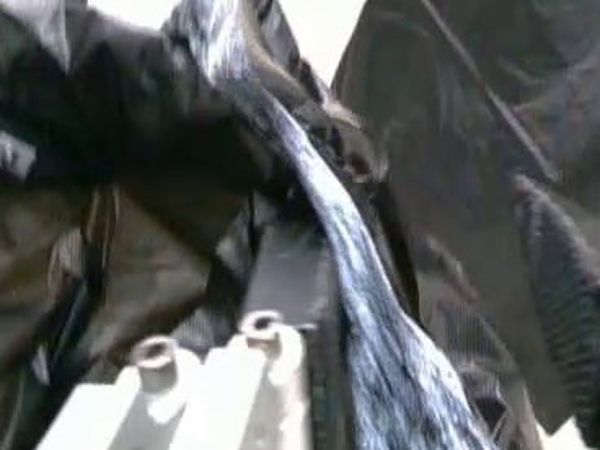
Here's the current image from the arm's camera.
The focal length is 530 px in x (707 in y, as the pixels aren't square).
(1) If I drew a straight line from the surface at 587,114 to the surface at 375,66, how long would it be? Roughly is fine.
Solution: approximately 7in
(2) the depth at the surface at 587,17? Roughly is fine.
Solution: approximately 14in
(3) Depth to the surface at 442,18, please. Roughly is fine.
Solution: approximately 17in
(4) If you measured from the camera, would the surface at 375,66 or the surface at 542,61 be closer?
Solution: the surface at 542,61
